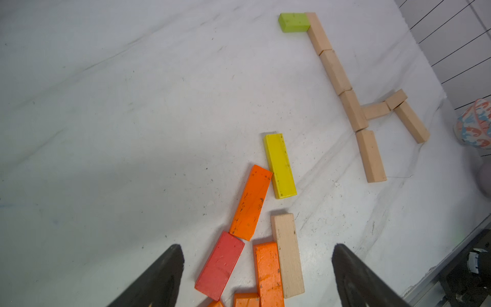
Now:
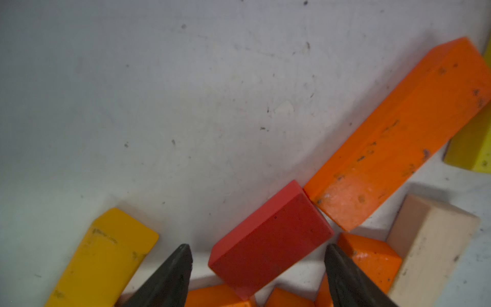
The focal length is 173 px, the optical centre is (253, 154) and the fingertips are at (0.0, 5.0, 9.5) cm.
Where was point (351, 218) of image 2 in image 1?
[248, 234]
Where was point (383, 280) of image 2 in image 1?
[274, 255]
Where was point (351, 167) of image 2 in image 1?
[239, 214]
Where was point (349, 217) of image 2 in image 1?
[247, 234]
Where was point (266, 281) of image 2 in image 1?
[224, 284]
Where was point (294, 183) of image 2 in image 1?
[223, 231]
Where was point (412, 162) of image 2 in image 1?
[259, 204]
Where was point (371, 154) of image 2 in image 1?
[244, 207]
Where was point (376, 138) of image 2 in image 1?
[243, 201]
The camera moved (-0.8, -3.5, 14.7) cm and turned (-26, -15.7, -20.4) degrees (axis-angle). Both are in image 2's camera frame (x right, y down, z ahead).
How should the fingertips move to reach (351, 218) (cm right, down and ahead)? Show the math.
In image 1: (248, 234)
Lens distortion: small
Corrected for the turn = (248, 234) rotated by (26, 15.7, 20.4) degrees = (282, 154)
Parallax in x = 282 − 351 = -69 px
Pixels from centre = 282 − 253 = 29 px
Depth = (focal length × move right − pixels from centre × move ahead) ÷ parallax = (173 × (-0.8) − 29 × 14.7) ÷ (-69) = (-138.4 − 426.3) ÷ (-69) = -564.7 ÷ (-69) = 8.2 cm
Right of the camera ≈ 4.6 cm
Down from the camera ≈ 2.8 cm
From the fingertips = (right, down, depth) − fingertips = (4.6, 2.8, 8.2) − (0.0, 5.0, 9.5) = (4.6, -2.2, -1.3) cm
Between the fingers? no
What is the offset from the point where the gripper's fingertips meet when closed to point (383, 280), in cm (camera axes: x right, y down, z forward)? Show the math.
In image 1: (274, 255)
Lens distortion: small
Corrected for the turn = (274, 255) rotated by (26, 15.7, 20.4) degrees = (297, 179)
Parallax in y = 179 − 280 = -101 px
Pixels from centre = 179 − 154 = 25 px
Depth = (focal length × move down − pixels from centre × move ahead) ÷ parallax = (173 × (-3.5) − 25 × 14.7) ÷ (-101) = (-605.5 − 367.5) ÷ (-101) = -973 ÷ (-101) = 9.6 cm
Right of the camera ≈ 7.2 cm
Down from the camera ≈ 6.6 cm
From the fingertips = (right, down, depth) − fingertips = (7.2, 6.6, 9.6) − (0.0, 5.0, 9.5) = (7.2, 1.6, 0.1) cm
Between the fingers? no
